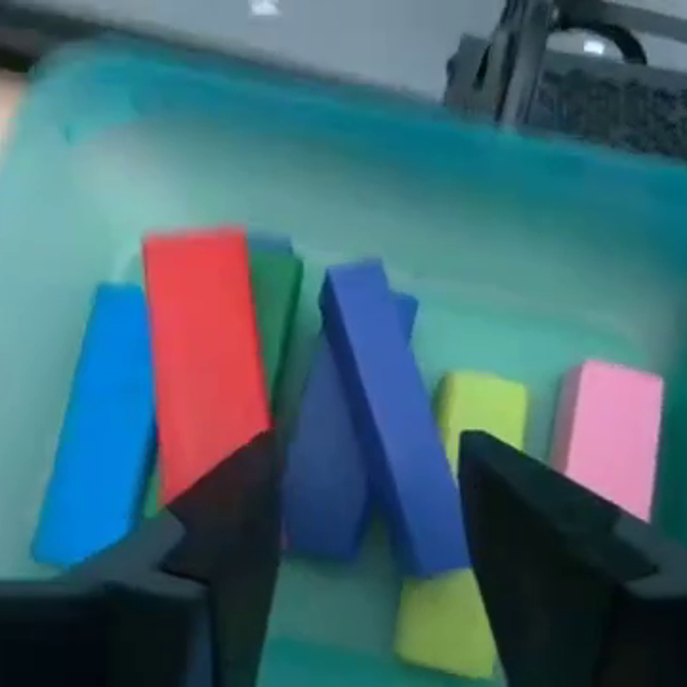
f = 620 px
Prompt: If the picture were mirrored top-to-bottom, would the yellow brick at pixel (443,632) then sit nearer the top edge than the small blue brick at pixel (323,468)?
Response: yes

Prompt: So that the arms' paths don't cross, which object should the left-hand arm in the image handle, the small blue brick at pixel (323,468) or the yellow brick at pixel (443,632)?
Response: the small blue brick

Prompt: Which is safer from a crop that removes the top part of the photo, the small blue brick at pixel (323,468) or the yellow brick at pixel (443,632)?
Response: the yellow brick

